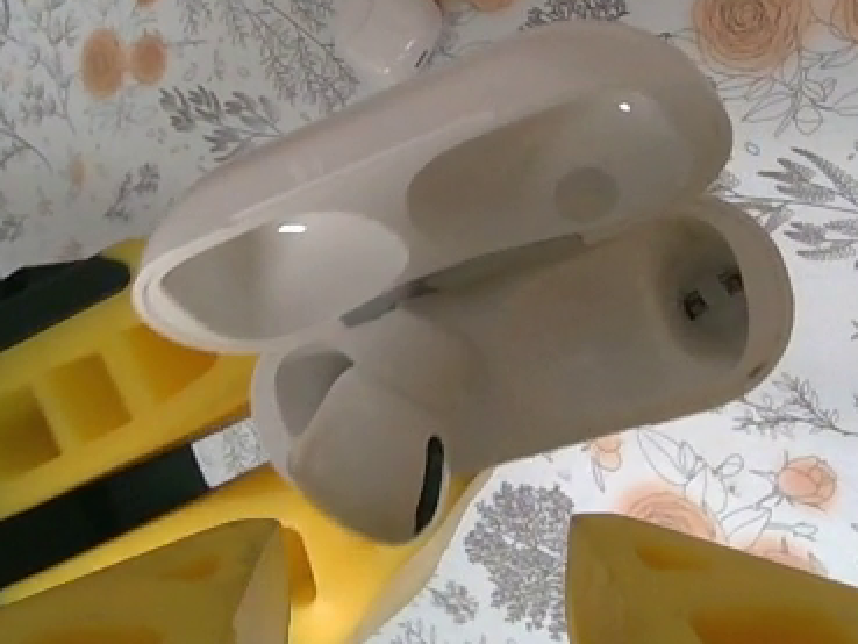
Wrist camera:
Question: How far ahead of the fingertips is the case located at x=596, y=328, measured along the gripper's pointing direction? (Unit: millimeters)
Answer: 11 millimetres.

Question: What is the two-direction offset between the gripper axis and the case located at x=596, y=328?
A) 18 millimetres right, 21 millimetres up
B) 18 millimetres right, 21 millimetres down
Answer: A

